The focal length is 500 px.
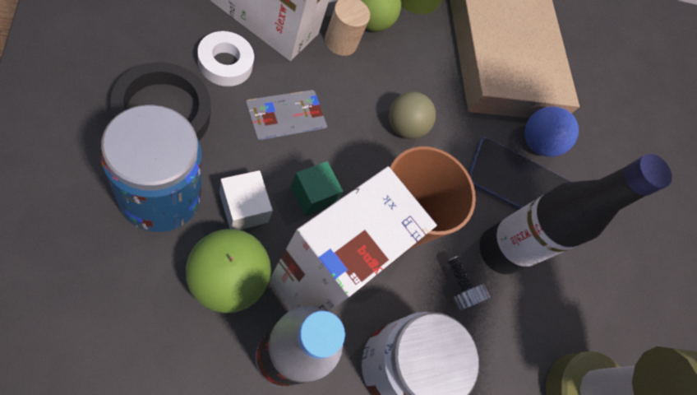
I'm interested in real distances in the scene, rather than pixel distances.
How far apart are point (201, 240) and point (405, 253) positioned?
0.751 ft

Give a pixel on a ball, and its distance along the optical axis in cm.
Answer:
[412,115], 58.5 cm

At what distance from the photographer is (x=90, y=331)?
461 millimetres

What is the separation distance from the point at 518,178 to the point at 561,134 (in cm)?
7.5

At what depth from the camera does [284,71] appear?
24.48 inches

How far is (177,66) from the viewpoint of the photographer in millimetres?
558

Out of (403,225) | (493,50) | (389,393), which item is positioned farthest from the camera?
(493,50)

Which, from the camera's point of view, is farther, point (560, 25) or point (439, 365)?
point (560, 25)

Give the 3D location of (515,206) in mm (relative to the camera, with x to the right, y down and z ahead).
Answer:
(210, 11, 632)

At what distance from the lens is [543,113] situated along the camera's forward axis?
0.640m

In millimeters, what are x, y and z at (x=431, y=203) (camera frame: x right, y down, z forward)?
(92, 7, 560)

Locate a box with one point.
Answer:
[350,243]

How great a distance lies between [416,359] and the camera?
433 mm

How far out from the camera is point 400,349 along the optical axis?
17.02 inches

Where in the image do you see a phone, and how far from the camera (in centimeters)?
[510, 174], 64.5 centimeters

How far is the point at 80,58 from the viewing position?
1.826 feet

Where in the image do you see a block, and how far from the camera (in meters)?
(316, 188), 0.532 meters

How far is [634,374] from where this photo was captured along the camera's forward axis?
1.485 feet

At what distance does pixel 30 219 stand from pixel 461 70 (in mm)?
545

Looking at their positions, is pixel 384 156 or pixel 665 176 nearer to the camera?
pixel 665 176

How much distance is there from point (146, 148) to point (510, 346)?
431 mm
